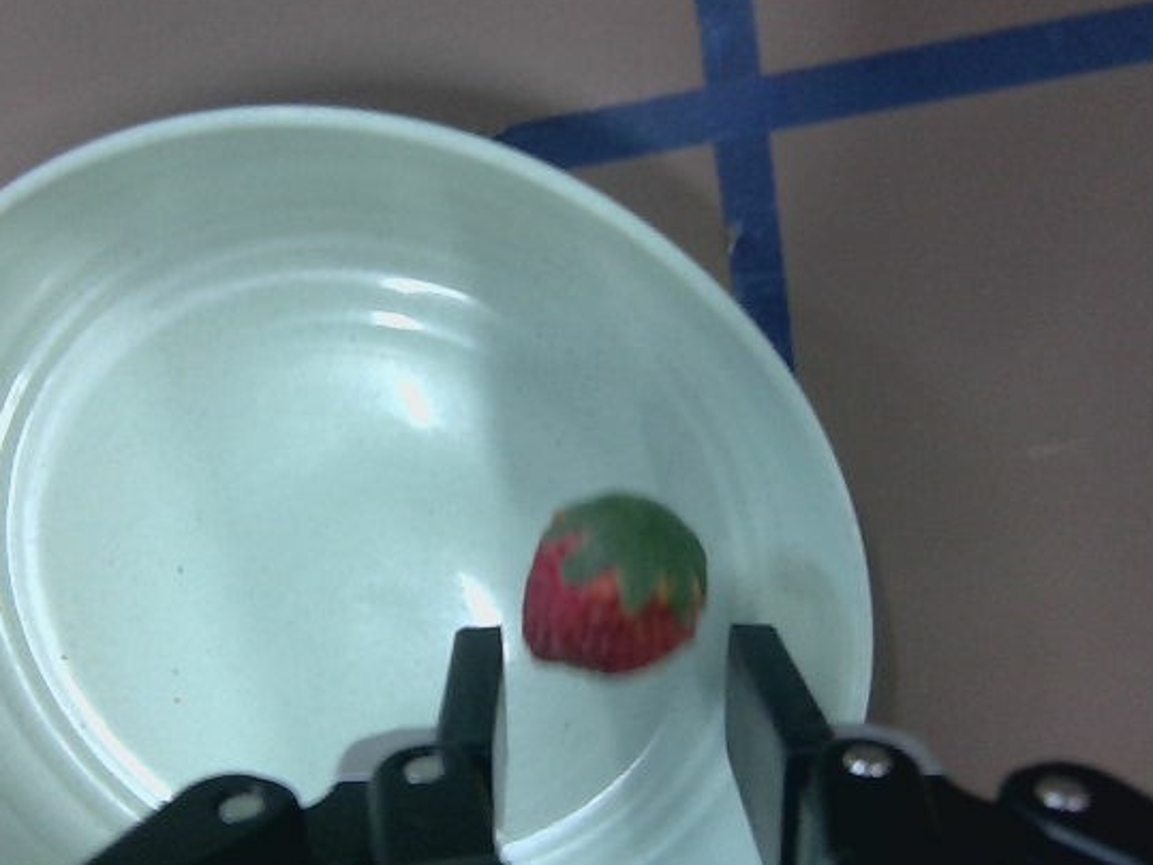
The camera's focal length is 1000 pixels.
Before I do anything, I need to know how wide the strawberry is. Give it in mm. Tell me briefly. Approximately 33mm.
